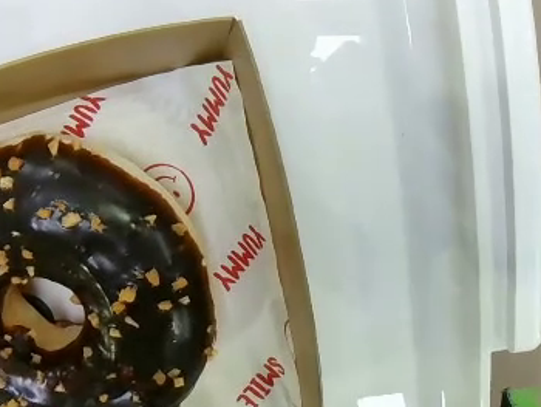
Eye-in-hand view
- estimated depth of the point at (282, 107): 15 cm
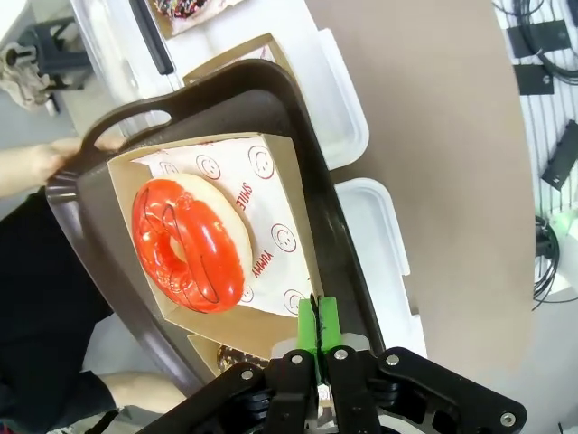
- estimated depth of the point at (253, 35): 39 cm
